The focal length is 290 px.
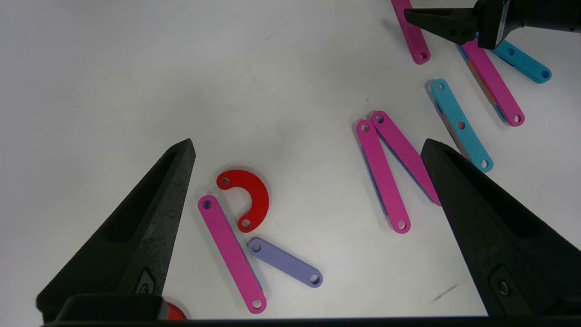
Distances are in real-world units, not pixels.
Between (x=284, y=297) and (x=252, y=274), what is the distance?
0.04m

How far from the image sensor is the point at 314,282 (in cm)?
31.2

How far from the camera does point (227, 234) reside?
301 mm

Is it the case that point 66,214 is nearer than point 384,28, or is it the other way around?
point 66,214

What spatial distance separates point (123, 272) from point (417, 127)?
0.34 metres

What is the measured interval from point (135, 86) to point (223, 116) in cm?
10.2

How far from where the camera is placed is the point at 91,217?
0.30 meters

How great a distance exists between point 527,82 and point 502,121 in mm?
60

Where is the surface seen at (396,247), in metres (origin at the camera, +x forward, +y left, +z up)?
(0.323, -0.120, -0.096)

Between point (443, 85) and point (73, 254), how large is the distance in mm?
443

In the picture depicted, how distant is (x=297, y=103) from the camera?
330 millimetres

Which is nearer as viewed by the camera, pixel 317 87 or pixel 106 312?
pixel 106 312

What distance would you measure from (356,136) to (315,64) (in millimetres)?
96

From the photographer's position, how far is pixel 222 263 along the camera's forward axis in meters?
0.31

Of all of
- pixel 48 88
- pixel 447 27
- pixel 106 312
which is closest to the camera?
pixel 106 312

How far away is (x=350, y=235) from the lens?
32.1 cm

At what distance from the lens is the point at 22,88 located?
31.3 cm

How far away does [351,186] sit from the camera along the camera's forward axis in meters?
0.33

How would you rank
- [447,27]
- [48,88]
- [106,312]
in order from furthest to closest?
[48,88] → [447,27] → [106,312]

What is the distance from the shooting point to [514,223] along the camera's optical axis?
8.0cm

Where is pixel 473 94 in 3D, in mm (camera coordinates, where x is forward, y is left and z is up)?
(346, -222, 79)

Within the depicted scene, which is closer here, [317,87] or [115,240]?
[115,240]

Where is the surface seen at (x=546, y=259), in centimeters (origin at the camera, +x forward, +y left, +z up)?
(6.9, -6.2, -2.3)
